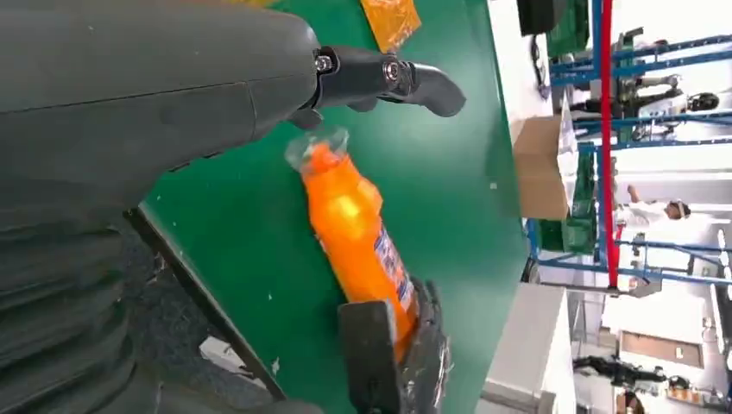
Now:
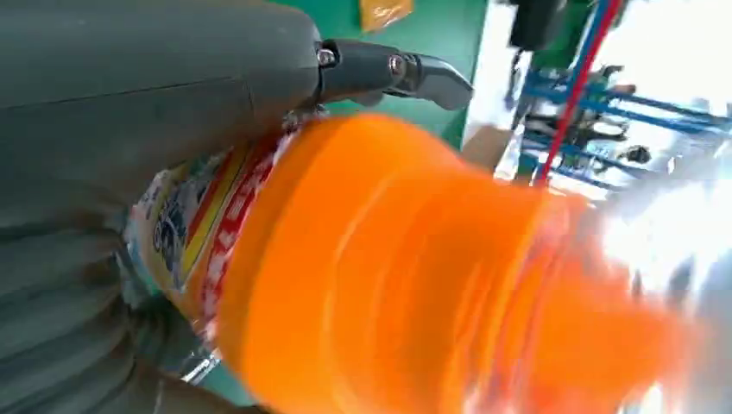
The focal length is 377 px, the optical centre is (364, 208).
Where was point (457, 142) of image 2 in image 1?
[507, 143]
